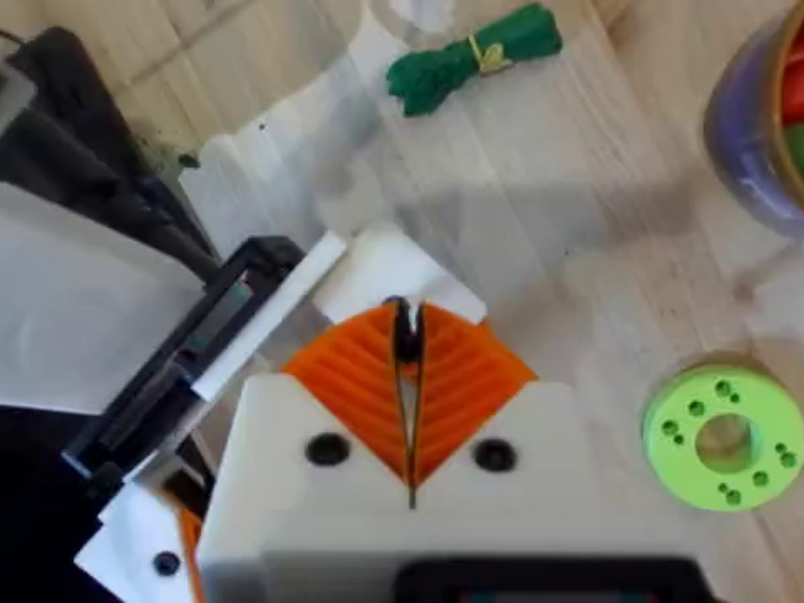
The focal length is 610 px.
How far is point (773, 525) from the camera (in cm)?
38.6
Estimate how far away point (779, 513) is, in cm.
38.4
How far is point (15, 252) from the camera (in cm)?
14.8
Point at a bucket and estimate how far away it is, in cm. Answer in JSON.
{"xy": [762, 178], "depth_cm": 29.1}
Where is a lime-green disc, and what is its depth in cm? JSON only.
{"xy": [732, 479], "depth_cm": 36.5}
